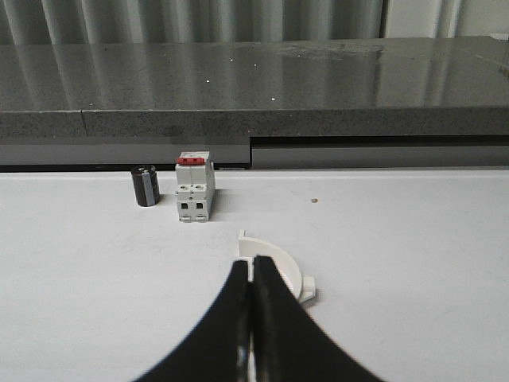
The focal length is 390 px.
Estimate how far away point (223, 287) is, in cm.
9.4
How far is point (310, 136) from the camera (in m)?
0.568
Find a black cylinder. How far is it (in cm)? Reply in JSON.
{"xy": [145, 185], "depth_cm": 48.3}
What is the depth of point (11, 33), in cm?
108.6
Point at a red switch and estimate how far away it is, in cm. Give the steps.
Position in the image: (195, 188)
Opposite edges: (194, 151), (196, 221)
Size in pixels = √((196 - 194)² + (221 - 151)²) = 70 px
Physical size ≈ 8.3 cm
Depth = focal length · physical size / size in pixels = 390 · 8.3 / 70 = 46.2 cm
